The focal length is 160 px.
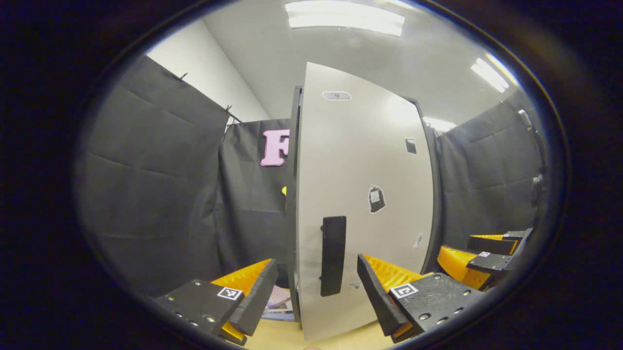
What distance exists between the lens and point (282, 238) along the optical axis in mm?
896

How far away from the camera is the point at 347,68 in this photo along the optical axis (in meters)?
1.529

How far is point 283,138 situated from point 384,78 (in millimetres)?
1817

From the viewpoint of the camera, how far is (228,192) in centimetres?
97.1

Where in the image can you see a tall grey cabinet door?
(362,194)

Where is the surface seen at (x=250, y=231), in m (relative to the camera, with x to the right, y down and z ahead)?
(-0.401, 0.411, 0.905)

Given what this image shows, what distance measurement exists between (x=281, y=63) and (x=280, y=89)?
595mm

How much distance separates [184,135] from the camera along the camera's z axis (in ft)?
2.358

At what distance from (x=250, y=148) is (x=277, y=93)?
1676 mm

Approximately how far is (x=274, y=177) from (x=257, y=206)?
0.245 meters

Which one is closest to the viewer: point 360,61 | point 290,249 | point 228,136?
point 290,249

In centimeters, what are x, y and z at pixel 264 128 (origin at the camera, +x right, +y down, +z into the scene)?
(-37.1, -41.9, 112.1)

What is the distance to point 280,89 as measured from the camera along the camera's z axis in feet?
6.739

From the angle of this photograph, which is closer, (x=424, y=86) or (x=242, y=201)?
(x=242, y=201)

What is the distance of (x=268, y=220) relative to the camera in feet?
3.045

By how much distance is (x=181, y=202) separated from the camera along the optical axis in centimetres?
67.6

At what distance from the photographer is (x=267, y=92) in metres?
2.116

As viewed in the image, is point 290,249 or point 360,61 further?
point 360,61
